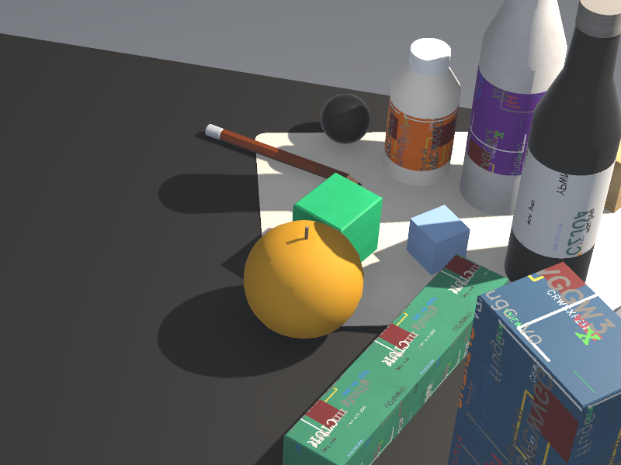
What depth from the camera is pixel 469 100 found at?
102.25 inches

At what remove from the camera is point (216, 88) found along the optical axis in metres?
1.193

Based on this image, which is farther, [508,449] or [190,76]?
[190,76]

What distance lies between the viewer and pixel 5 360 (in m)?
0.956

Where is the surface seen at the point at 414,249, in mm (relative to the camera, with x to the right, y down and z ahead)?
(76, 13, 1044)

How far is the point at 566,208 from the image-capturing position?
3.172ft

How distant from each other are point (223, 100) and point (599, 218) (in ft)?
1.134

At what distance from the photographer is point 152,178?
110.3 cm

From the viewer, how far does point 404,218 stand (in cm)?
108.2

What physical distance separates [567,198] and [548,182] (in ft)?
0.054

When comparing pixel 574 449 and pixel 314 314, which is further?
pixel 314 314

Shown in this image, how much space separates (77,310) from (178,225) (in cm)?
11.2

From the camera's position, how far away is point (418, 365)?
36.26 inches

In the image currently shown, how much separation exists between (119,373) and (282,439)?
0.397 feet

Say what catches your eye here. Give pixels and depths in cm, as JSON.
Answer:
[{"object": "pencil", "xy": [274, 153], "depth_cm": 111.9}]

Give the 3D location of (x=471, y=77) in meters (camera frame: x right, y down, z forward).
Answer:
(0.298, -0.288, 2.651)

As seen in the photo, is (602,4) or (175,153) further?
(175,153)

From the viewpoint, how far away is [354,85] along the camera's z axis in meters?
2.613
